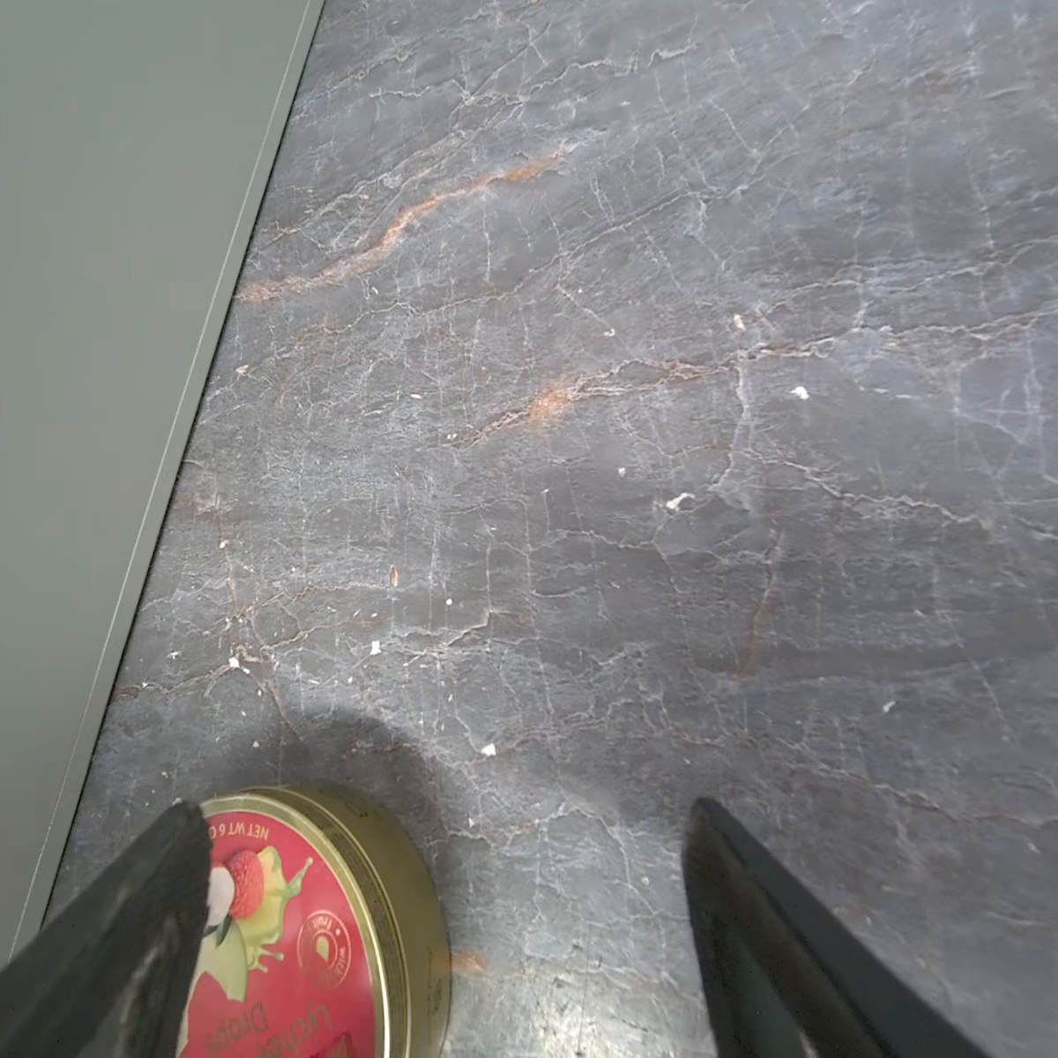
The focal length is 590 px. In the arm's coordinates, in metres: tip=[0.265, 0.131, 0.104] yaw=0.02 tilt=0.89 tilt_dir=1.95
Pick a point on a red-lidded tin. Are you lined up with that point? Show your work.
Red-lidded tin: at (326, 964)
Where the gripper would land if lowered vertically: (563, 792)
Offset right in the picture: about -0.056 m
Offset up in the picture: about -0.037 m
Picture right, in the arm's axes = (cos(yaw), sin(yaw)) = (cos(0.02), sin(0.02)) = (1.000, 0.020)
Picture up, in the arm's axes = (-sin(yaw), cos(yaw)) = (-0.020, 1.000)
Move = offset right * picture right + offset up * picture up = -0.056 * (1.000, 0.020) + (-0.037) * (-0.020, 1.000) = (-0.055, -0.038) m
Target = tip + move = (0.265, 0.131) + (-0.055, -0.038) = (0.210, 0.093) m
Distance to move = sqrt((-0.055)^2 + (-0.038)^2) = 0.067 m
Lined up (within 0.02 m)? 0.067 >= 0.02, so no
